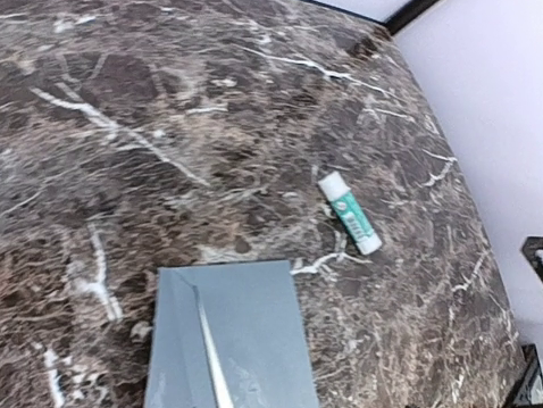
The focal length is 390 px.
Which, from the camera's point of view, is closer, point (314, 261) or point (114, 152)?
point (114, 152)

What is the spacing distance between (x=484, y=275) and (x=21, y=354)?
0.631 m

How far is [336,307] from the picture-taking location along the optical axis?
1.175ft

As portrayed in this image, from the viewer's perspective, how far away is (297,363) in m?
0.303

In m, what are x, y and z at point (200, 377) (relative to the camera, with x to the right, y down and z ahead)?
(-0.050, 0.123, 0.255)

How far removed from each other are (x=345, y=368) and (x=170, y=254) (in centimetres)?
19.4

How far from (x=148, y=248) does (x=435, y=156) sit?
502mm

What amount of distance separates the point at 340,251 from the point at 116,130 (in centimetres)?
24.0

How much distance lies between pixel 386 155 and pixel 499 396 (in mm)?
417

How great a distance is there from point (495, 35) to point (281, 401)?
718mm

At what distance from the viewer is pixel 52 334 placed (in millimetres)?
212

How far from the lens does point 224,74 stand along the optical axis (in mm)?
387

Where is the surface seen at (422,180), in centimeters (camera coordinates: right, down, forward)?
(22.1, -3.6, 54.5)

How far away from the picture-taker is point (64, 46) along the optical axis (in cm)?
29.0

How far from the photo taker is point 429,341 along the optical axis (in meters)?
0.425

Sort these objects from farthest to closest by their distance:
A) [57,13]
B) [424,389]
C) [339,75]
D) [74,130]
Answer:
1. [339,75]
2. [424,389]
3. [57,13]
4. [74,130]

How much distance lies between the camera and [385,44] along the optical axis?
66.7 centimetres

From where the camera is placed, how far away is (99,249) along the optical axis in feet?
0.824

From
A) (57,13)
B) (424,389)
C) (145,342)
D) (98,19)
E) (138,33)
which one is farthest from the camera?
(424,389)

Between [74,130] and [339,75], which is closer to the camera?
[74,130]

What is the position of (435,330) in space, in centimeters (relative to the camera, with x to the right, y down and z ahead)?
(20.6, 15.4, 44.0)

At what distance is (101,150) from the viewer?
280 mm

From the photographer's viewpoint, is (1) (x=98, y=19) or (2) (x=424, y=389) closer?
(1) (x=98, y=19)
